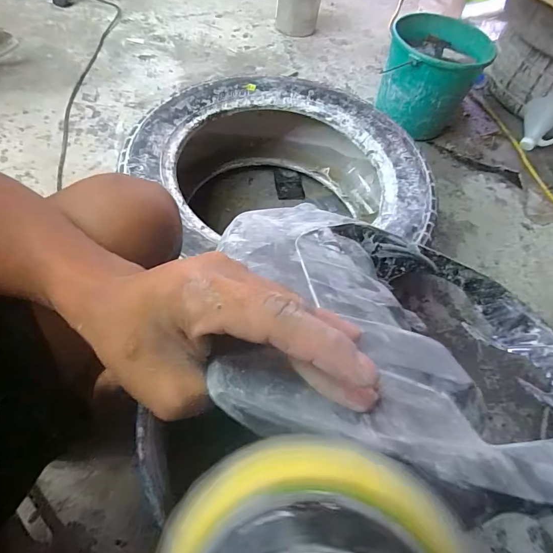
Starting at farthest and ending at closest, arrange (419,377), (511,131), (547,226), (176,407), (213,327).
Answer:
(511,131), (547,226), (419,377), (176,407), (213,327)

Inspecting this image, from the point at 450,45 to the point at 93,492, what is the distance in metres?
1.354

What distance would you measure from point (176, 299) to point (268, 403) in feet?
0.200

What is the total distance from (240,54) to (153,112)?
0.755 m

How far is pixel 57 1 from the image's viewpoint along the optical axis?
1406 millimetres

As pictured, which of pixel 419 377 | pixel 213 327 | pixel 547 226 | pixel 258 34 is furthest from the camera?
pixel 258 34

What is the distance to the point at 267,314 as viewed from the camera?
153 millimetres

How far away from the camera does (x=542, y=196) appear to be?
1081 mm

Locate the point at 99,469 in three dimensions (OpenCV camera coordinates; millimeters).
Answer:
(-277, 297, 625)

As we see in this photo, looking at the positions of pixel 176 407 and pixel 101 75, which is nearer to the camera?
pixel 176 407

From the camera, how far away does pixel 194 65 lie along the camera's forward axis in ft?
4.047

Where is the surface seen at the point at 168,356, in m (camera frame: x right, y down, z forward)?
(-0.051, 0.037, 0.184)

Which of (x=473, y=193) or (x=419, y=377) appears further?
(x=473, y=193)

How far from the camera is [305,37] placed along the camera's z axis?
55.97 inches

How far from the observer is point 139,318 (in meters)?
0.180

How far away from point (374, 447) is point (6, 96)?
1357mm

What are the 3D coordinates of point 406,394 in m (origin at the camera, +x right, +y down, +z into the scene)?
(0.068, 0.061, 0.209)

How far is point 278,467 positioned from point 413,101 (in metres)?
1.124

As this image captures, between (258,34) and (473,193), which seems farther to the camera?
(258,34)

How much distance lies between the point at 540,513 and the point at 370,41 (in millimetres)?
1719

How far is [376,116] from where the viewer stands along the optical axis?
805 mm

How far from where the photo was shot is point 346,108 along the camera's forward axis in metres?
0.827

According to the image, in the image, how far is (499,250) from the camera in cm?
95.5
